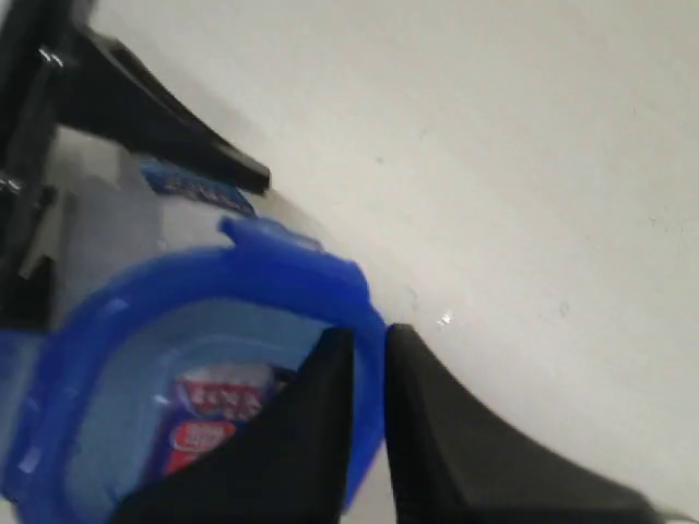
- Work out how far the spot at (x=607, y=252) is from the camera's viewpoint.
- 11.3 in
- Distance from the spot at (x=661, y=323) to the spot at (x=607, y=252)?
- 1.8 in
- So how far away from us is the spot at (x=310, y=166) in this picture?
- 11.4 in
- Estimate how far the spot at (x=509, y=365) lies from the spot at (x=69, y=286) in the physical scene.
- 9.3 in
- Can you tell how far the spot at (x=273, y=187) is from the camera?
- 11.4 in
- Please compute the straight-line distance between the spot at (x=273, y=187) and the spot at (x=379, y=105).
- 2.8 in
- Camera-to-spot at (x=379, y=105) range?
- 11.4 in
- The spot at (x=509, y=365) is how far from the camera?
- 11.3 in
